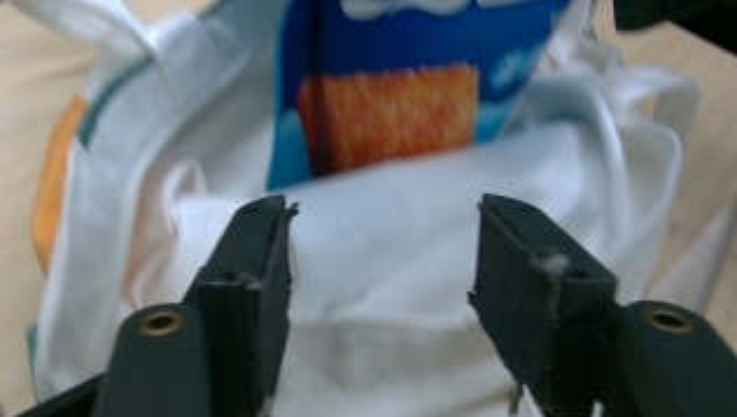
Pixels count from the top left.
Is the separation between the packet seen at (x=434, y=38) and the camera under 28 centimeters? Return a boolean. true
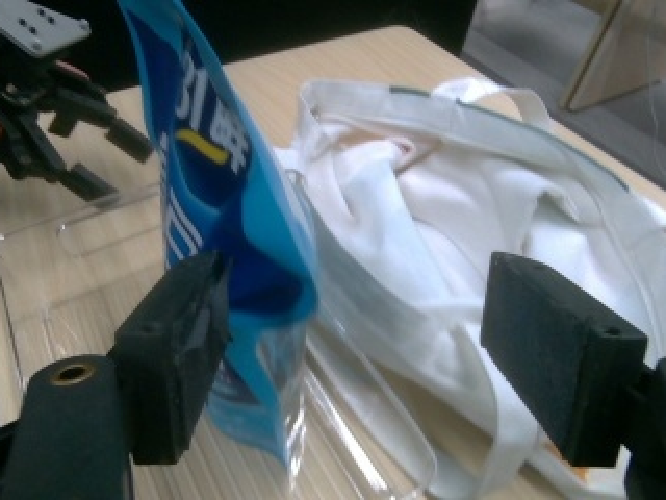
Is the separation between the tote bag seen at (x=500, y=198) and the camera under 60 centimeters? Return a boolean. true
